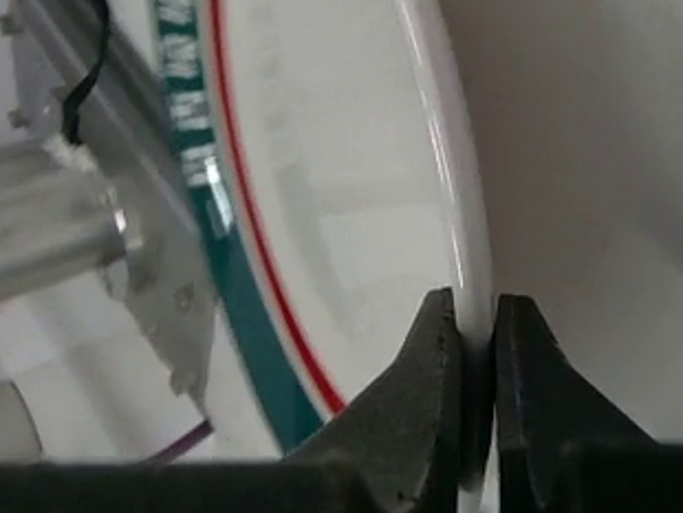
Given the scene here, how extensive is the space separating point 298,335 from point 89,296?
28.4 cm

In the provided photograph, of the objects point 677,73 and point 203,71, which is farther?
point 203,71

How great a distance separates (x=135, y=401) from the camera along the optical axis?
1.678 ft

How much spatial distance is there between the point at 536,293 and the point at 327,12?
82mm

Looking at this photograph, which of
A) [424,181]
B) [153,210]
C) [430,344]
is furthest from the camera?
[153,210]

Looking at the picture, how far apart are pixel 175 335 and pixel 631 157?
26.3 cm

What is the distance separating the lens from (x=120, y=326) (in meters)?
0.482

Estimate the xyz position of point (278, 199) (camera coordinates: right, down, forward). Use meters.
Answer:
(-0.017, -0.017, 0.253)

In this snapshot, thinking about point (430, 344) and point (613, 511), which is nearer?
point (613, 511)

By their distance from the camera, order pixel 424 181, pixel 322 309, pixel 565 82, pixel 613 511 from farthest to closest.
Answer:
pixel 322 309
pixel 424 181
pixel 565 82
pixel 613 511

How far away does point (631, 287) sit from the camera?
0.156 metres

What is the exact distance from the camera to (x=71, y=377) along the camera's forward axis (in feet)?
2.112

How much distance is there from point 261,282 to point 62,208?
13.6cm

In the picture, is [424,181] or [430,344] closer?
[430,344]

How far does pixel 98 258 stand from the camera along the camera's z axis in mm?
386

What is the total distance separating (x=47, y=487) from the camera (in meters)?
0.038

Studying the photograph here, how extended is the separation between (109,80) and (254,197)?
124 millimetres

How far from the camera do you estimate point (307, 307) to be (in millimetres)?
255

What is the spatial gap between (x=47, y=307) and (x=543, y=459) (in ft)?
1.933

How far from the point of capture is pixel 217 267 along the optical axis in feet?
0.932

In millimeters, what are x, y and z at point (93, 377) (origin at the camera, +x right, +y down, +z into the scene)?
(-153, 75, 587)

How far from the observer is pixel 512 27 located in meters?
0.157

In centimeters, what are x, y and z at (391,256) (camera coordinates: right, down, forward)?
(1.2, 0.0, 21.3)
